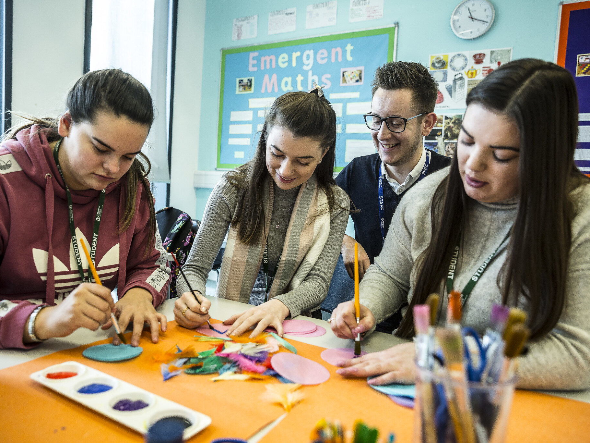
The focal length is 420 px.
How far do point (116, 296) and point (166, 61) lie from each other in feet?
8.99

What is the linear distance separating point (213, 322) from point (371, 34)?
2.74 metres

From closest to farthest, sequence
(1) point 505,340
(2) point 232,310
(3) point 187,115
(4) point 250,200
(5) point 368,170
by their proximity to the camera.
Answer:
1. (1) point 505,340
2. (2) point 232,310
3. (4) point 250,200
4. (5) point 368,170
5. (3) point 187,115

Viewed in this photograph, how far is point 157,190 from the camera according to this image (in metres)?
3.93

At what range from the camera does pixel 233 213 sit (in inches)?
62.5

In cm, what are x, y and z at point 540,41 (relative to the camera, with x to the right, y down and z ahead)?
(154, -113, 265)

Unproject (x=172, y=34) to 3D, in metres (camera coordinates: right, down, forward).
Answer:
(-1.11, -1.69, 3.81)

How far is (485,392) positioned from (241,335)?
722 millimetres

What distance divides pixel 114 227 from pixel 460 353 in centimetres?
113

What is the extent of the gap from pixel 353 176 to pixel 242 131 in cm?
193

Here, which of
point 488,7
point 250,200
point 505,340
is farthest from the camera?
point 488,7

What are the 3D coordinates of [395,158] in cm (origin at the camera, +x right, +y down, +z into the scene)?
(44, -28, 186)

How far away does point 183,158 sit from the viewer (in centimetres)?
396

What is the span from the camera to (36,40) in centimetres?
265

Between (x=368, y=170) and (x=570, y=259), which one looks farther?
(x=368, y=170)

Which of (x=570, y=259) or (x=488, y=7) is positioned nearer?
(x=570, y=259)

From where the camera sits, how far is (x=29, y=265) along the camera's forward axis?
1.11 m

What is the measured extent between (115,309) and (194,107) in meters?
3.23

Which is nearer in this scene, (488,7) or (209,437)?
(209,437)

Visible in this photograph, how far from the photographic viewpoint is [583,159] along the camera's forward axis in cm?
259

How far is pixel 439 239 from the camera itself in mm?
1076

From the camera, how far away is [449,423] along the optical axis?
45cm

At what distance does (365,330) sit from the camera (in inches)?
41.1
